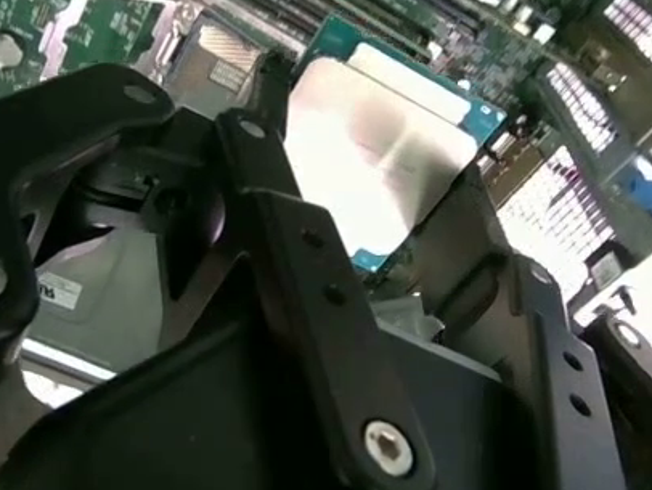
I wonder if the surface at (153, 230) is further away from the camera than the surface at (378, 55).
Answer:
no
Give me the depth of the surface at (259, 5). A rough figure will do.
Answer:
It's about 0.32 m away.
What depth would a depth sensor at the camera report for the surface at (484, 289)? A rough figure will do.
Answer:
About 0.13 m.
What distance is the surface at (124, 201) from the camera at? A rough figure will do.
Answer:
It's 0.11 m away.
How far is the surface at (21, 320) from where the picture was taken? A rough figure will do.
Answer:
Roughly 0.07 m.
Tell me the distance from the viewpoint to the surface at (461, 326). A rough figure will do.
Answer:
About 0.13 m from the camera.
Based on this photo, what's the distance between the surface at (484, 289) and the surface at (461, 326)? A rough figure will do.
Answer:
Around 0.01 m.
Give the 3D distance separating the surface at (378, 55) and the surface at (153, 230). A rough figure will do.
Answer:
0.07 m or so.
